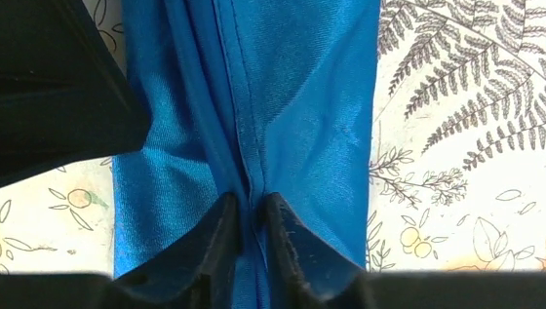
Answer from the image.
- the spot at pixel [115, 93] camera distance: 0.117 metres
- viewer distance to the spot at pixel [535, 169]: 0.194 metres
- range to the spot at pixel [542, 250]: 0.210 metres
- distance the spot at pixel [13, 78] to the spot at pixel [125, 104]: 0.033 metres
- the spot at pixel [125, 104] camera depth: 0.122 metres
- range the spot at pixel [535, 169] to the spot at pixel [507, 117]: 0.031 metres
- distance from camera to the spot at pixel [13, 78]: 0.093 metres
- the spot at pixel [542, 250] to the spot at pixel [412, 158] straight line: 0.090 metres
